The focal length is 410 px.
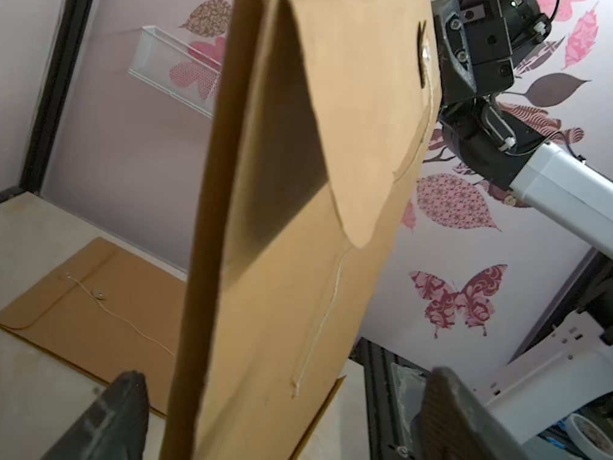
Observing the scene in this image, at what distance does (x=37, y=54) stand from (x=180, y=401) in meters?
0.756

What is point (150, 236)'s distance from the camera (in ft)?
2.644

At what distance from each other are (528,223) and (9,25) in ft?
2.937

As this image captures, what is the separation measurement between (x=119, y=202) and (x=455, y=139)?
25.04 inches

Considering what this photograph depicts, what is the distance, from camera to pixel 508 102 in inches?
26.68

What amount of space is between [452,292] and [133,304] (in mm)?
568

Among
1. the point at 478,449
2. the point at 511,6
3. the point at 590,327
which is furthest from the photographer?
the point at 590,327

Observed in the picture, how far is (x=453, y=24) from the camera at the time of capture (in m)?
0.266

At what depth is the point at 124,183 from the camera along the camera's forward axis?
765mm

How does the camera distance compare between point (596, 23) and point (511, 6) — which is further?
point (596, 23)

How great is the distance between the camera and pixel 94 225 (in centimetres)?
79.9

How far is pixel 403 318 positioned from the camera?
33.17 inches

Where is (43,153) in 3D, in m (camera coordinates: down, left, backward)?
(-0.136, 0.497, -0.724)

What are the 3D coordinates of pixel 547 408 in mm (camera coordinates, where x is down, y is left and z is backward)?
(165, -244, -466)

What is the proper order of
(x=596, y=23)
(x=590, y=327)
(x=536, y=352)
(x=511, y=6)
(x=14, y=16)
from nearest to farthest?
1. (x=511, y=6)
2. (x=590, y=327)
3. (x=536, y=352)
4. (x=14, y=16)
5. (x=596, y=23)

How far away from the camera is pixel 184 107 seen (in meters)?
0.706

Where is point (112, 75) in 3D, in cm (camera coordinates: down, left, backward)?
(-26.4, 35.4, -68.9)

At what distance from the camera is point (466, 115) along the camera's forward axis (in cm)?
39.1

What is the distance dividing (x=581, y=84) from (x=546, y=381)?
0.457 m

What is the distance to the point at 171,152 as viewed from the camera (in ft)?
2.426

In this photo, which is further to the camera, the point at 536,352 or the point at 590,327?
the point at 536,352

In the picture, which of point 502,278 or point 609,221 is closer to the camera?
point 609,221

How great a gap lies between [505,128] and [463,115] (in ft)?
0.123
